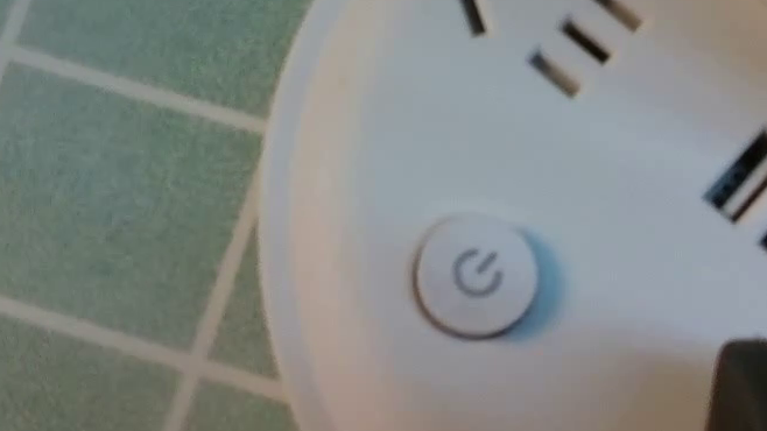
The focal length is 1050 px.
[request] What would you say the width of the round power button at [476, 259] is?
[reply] 1.5 cm
